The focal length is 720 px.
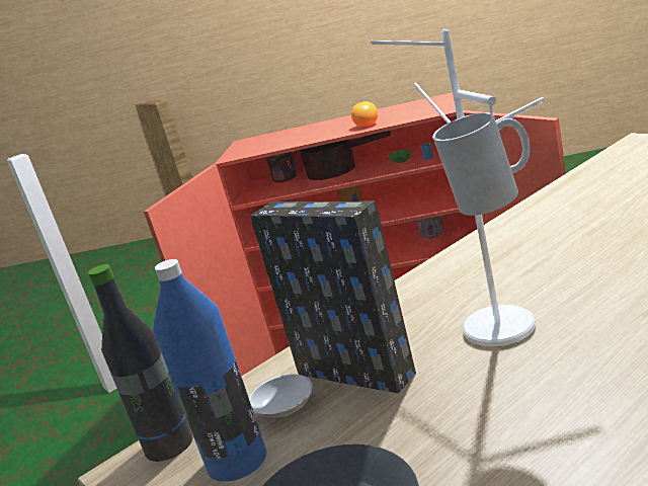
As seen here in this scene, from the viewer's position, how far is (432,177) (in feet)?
8.13

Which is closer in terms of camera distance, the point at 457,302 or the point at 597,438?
the point at 597,438

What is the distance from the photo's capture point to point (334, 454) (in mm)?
948

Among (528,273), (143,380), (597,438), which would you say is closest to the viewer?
(597,438)

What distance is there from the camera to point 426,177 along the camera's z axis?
8.137ft

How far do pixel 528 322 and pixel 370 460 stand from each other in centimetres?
37.2

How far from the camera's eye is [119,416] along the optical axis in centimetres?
249.0

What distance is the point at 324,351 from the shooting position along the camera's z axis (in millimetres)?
1126

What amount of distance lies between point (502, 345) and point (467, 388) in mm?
113

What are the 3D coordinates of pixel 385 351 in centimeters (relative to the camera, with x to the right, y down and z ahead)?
(8.9, 15.8, 104.7)

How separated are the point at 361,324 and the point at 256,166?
1564 millimetres

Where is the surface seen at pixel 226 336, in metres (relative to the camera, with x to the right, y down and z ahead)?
(-0.129, 0.123, 0.946)

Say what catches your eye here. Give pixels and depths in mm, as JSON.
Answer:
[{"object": "bowl", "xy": [280, 396], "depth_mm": 1136}, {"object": "mug", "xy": [480, 162], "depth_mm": 910}, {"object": "bottle", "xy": [207, 377], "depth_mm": 922}]

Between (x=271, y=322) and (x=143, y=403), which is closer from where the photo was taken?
(x=143, y=403)

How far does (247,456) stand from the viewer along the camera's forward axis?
0.98 m

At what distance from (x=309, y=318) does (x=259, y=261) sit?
4.606 ft

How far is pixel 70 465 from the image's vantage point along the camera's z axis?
2.29 metres

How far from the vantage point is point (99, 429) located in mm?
2444
